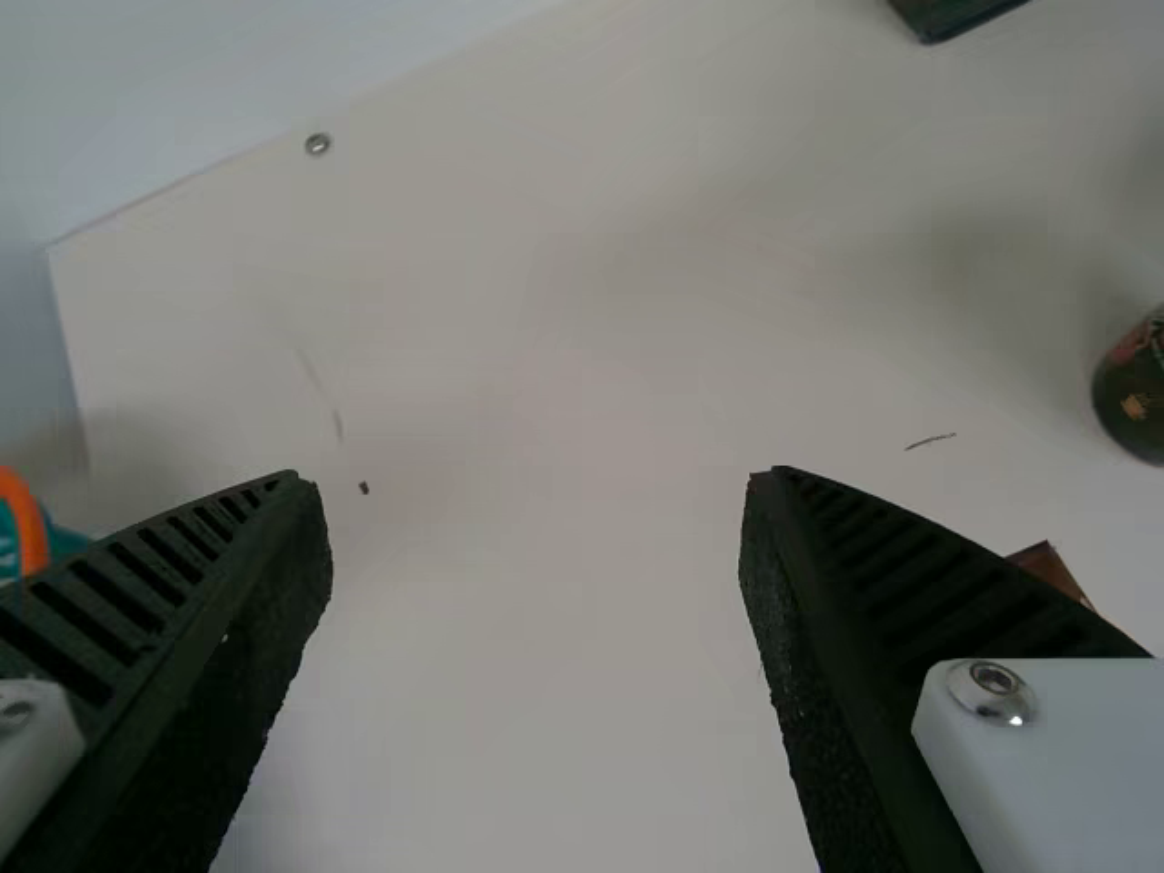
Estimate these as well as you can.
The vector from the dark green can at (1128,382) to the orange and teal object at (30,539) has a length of 44.5cm.
